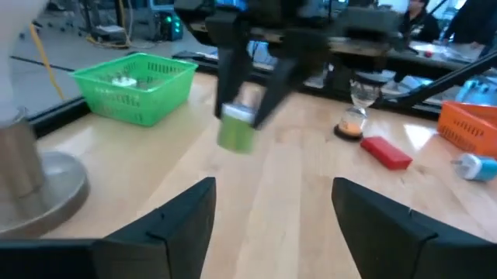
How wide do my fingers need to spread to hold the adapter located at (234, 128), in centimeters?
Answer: 2.8
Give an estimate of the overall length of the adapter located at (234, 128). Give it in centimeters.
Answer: 4.0
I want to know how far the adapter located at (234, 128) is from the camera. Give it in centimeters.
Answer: 20.5
